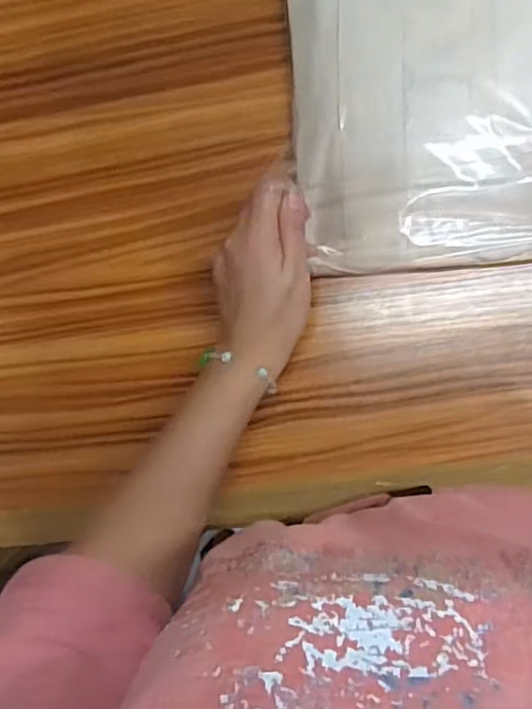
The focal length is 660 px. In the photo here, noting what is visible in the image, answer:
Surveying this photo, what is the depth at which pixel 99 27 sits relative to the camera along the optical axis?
0.54 meters

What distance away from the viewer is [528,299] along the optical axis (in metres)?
0.47

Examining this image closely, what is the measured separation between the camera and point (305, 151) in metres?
0.49

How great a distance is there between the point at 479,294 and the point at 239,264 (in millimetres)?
178

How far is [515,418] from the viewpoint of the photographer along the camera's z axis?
475mm

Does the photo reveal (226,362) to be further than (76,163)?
No

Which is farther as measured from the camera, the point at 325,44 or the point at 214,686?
the point at 325,44

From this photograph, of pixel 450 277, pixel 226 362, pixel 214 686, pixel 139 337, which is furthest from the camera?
pixel 139 337

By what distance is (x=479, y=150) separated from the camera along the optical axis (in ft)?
1.47

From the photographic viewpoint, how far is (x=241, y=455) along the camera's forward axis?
504mm

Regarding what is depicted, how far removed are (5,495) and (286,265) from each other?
311 millimetres

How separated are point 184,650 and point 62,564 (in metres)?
0.17

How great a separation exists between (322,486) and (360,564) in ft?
0.77

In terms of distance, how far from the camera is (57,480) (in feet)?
1.80

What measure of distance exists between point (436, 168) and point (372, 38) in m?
0.10

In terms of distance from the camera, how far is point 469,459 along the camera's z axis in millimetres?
482

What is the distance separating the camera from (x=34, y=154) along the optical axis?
0.55 meters

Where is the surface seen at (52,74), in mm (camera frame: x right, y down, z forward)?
(-168, -219, 550)

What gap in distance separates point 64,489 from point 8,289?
16.8 centimetres

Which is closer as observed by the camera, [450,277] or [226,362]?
[226,362]

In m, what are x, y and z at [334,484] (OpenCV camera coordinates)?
(0.053, 0.102, 0.502)

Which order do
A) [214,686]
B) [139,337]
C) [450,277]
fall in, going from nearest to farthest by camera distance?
1. [214,686]
2. [450,277]
3. [139,337]

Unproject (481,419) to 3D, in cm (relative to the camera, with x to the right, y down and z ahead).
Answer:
(16.0, 5.0, 48.0)
